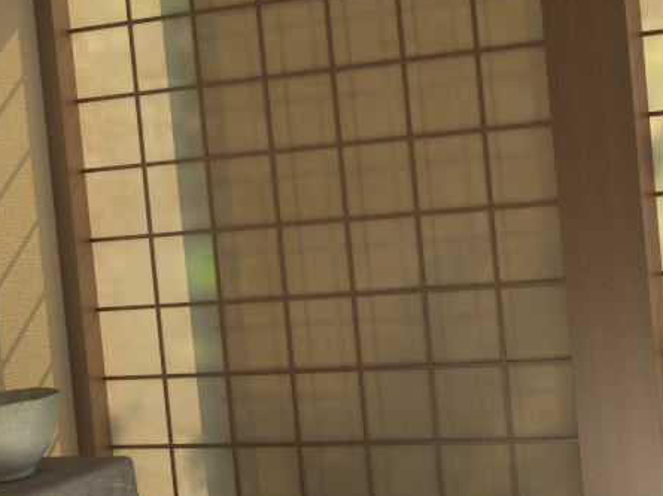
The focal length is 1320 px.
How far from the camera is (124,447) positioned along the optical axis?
4861 mm

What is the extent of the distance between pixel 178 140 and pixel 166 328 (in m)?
0.66

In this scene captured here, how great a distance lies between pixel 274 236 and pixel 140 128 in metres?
0.64

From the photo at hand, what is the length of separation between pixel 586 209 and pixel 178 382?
1642 mm

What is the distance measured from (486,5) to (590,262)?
0.88 meters

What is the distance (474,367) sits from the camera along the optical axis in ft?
13.9

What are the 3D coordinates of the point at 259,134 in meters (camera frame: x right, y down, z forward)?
(-0.24, -0.38, 4.52)

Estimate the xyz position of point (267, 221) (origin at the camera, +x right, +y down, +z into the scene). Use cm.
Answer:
(-21, -9, 454)

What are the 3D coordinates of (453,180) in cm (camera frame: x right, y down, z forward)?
(39, -22, 423)

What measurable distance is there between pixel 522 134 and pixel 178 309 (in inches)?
55.4

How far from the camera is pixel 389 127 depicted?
4310mm

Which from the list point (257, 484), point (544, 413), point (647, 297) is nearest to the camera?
point (647, 297)

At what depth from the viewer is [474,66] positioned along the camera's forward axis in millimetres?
4163

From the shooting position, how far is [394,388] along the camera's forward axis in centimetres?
438

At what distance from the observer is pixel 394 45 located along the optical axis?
14.0 ft

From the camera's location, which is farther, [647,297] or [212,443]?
[212,443]

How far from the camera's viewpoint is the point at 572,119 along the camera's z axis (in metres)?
3.94

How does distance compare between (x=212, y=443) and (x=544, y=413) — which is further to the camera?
(x=212, y=443)

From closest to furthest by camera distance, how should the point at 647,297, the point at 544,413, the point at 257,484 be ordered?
the point at 647,297, the point at 544,413, the point at 257,484

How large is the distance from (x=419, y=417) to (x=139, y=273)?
1159mm

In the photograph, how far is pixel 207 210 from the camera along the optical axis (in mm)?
4639

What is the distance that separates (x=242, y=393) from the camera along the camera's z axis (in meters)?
4.63
